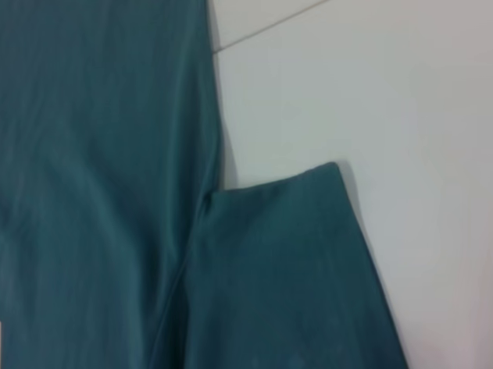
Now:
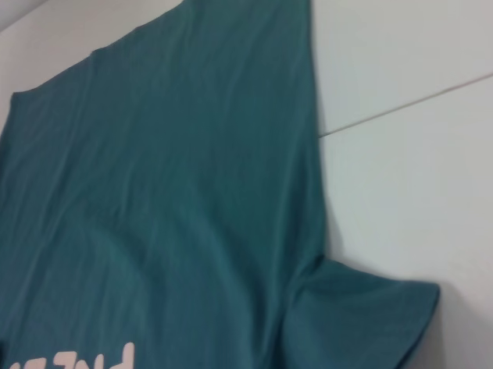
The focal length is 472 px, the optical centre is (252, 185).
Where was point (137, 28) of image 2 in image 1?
out of view
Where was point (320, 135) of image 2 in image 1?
[214, 51]
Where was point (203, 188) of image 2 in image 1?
[77, 126]
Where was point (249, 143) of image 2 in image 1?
[131, 68]
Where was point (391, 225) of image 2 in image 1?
[299, 147]
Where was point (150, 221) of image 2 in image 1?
[14, 171]
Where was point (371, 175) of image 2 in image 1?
[274, 93]
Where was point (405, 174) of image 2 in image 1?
[313, 87]
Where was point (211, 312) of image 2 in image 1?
[93, 272]
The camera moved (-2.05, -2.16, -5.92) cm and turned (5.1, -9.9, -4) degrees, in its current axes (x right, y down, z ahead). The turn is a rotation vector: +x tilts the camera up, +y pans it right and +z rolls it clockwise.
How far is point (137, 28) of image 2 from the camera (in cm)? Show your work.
In image 1: out of view, so can't triangulate
Estimated depth ≈ 69.1 cm
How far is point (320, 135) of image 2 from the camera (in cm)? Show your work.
In image 1: (214, 51)
Lens distortion: small
Without the rotation = (214, 51) rotated by (-5.1, 9.9, 4) degrees = (304, 96)
Shift in y = 96 - 135 = -39 px
Pixels from centre = 96 - 185 = -89 px
Depth = (focal length × move down - pixels from centre × move ahead) / shift = (472 × (-2.16) - (-89) × (-5.92)) / (-39) = (-1019.52 - 526.88) / (-39) = -1546.4 / (-39) = 39.7 cm
